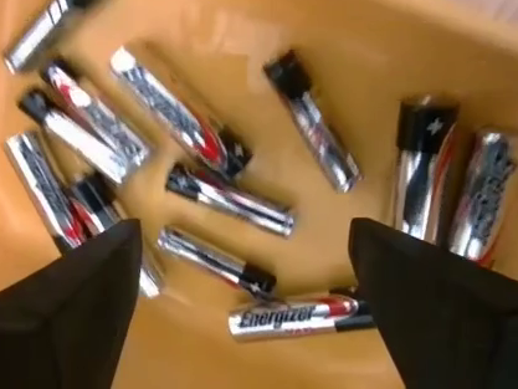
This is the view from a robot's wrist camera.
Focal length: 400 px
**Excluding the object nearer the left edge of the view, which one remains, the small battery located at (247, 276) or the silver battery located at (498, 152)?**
the silver battery

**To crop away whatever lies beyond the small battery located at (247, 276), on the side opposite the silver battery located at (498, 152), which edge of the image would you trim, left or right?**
left

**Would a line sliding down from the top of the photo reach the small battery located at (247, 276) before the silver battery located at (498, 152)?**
no

